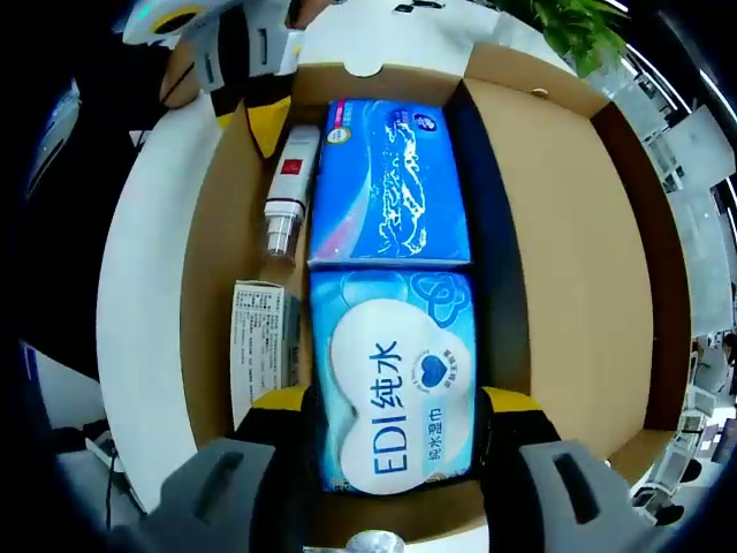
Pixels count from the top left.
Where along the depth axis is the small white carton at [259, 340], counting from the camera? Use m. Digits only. 0.101
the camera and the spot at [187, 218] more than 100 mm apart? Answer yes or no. yes
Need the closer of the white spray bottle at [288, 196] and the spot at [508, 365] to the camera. spot at [508, 365]
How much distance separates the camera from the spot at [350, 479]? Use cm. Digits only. 9.5
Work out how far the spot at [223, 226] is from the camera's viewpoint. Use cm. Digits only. 11.4
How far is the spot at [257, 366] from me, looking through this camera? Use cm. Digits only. 9.8
